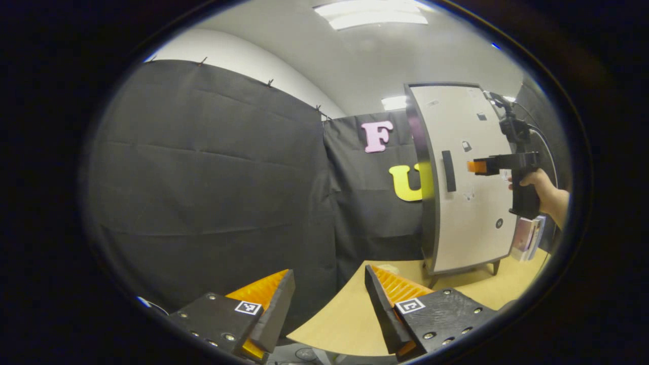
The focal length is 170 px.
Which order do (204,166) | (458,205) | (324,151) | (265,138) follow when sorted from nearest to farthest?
1. (458,205)
2. (204,166)
3. (265,138)
4. (324,151)

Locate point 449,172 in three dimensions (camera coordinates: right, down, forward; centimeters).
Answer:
(35.7, -3.8, 35.7)

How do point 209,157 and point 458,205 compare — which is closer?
point 458,205

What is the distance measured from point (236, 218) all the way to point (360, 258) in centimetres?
81.8

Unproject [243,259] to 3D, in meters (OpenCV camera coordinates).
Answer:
(-0.366, 0.391, 0.603)

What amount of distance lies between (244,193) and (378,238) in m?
0.807

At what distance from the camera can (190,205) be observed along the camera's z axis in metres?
0.460

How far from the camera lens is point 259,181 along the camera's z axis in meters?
0.749

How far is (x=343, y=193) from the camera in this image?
104.4cm

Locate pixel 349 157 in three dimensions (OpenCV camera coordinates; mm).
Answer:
(170, -194, 1053)

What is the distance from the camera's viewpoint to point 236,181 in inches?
25.36

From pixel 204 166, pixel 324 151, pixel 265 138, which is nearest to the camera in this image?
pixel 204 166

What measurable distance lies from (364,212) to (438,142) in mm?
695

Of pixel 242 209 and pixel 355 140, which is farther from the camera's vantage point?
pixel 355 140

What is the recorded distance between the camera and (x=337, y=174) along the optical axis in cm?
107.4

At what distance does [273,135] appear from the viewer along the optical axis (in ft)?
2.747

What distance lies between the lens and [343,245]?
102.4 cm

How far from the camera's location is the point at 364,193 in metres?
0.989

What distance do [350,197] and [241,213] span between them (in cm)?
65.4

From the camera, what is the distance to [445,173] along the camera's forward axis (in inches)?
14.36

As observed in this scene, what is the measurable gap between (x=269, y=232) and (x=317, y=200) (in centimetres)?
40.8

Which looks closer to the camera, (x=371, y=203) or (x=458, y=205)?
(x=458, y=205)

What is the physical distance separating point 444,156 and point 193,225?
88.9 cm
